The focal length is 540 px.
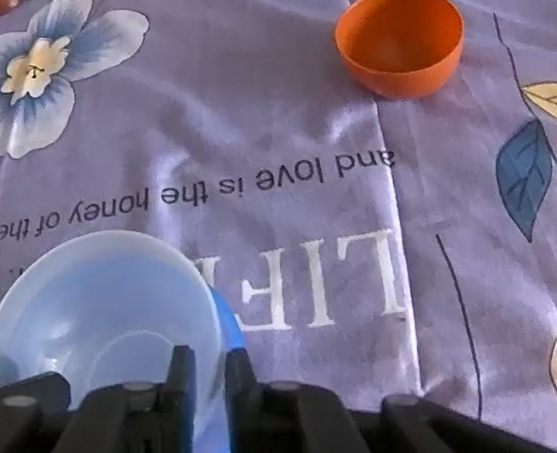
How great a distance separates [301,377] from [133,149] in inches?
6.41

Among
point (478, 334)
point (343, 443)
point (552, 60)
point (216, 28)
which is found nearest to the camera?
point (343, 443)

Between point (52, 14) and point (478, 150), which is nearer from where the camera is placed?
point (478, 150)

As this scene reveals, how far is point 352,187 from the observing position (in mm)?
252

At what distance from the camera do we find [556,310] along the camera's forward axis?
0.201m

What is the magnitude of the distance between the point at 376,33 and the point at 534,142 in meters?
0.102

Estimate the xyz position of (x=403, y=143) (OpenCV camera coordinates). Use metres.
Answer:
(0.062, -0.040, 0.259)

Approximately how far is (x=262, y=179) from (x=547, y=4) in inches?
8.30

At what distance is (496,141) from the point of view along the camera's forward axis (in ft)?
0.806

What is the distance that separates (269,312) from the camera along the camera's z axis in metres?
0.231

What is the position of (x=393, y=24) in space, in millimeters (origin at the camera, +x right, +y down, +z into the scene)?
(65, -109, 277)

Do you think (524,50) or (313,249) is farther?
(524,50)

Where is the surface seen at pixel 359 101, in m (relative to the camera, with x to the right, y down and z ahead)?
(0.043, -0.065, 0.278)

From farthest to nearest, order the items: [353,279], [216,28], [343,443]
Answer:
[216,28]
[353,279]
[343,443]

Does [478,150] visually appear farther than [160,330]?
Yes

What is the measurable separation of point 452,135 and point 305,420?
20.2 cm

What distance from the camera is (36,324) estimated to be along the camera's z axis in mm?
171

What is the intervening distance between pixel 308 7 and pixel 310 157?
0.121 m

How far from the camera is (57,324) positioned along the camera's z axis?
17.4 centimetres

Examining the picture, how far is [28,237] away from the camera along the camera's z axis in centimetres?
28.3

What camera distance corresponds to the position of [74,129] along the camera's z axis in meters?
0.319

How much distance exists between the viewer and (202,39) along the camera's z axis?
1.094 ft

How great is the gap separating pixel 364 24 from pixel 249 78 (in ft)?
0.243
